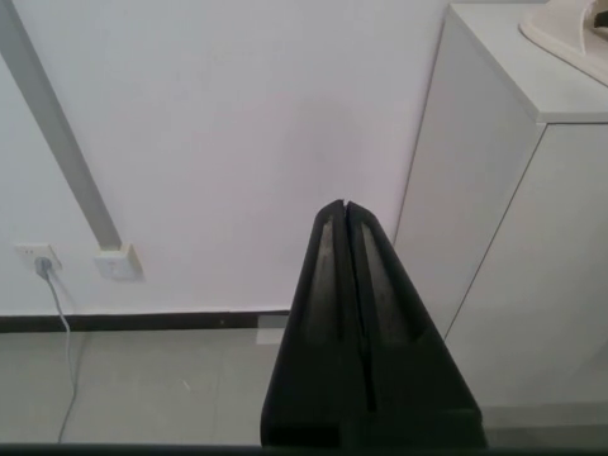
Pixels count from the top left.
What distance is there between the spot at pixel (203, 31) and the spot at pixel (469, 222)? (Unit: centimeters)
47.0 cm
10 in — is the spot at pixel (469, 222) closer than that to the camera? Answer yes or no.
No
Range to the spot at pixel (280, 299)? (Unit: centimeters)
110.6 cm
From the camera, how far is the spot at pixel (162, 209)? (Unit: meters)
0.866 m
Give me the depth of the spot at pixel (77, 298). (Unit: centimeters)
108.0 cm
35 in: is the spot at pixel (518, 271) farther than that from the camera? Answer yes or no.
No
